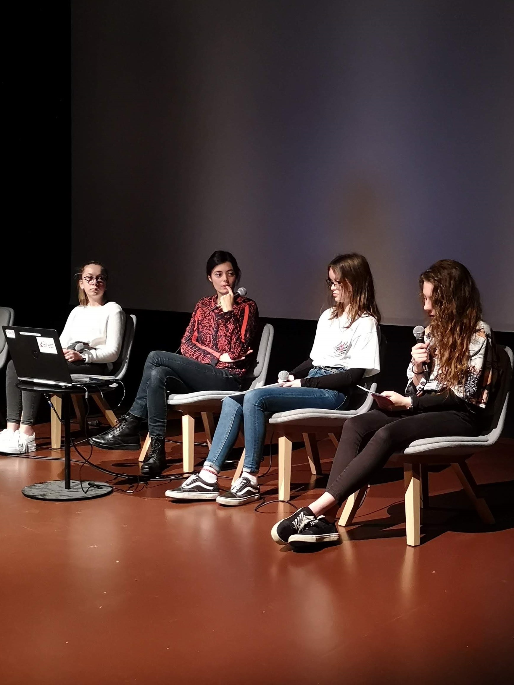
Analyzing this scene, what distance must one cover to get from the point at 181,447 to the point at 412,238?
6.44 feet

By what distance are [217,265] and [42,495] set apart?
1539 mm

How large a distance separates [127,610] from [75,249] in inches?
204

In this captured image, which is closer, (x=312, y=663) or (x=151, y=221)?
(x=312, y=663)

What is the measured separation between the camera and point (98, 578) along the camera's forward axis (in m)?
2.71

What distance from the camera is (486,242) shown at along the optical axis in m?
4.70

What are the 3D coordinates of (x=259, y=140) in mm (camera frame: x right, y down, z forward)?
(15, -1456, 5738)

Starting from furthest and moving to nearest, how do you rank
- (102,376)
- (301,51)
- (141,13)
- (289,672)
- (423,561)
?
1. (141,13)
2. (301,51)
3. (102,376)
4. (423,561)
5. (289,672)

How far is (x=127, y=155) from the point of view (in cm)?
673

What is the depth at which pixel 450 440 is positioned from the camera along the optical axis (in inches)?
120

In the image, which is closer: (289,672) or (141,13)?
(289,672)

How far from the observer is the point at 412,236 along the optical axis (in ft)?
16.5

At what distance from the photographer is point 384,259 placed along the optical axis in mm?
5156

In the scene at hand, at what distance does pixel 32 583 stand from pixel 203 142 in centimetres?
423

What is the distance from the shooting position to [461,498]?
12.4ft

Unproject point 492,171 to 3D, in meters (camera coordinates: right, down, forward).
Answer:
(1.39, -1.01, 4.68)

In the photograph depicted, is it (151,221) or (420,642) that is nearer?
(420,642)

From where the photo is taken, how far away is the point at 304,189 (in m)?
5.49

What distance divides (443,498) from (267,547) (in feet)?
3.62

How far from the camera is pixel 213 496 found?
3664mm

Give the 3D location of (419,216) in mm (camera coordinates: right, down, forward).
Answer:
(1021, -791, 5004)

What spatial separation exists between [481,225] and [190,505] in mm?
2449

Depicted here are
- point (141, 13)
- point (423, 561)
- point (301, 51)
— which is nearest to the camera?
point (423, 561)
